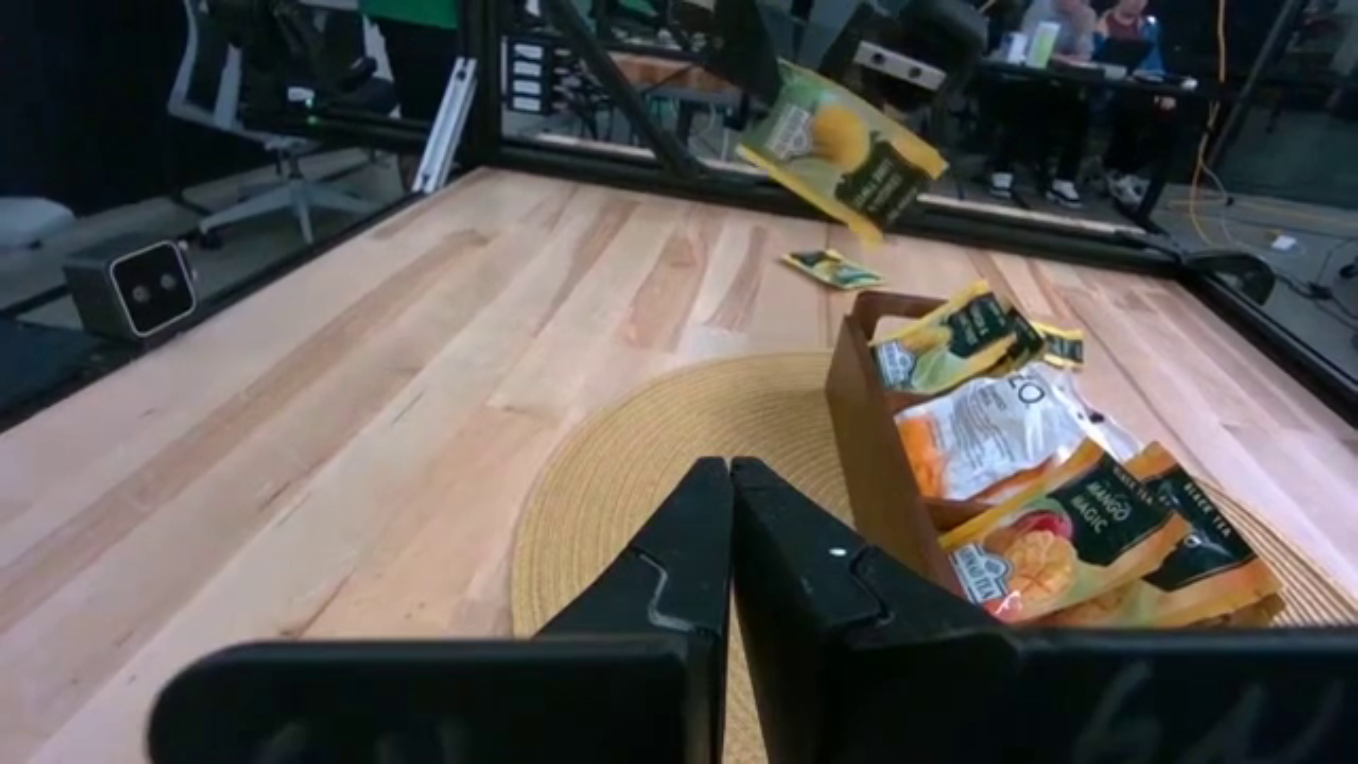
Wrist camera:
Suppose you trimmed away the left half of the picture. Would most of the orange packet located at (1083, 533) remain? yes
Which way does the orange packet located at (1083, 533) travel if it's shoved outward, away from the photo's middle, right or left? right
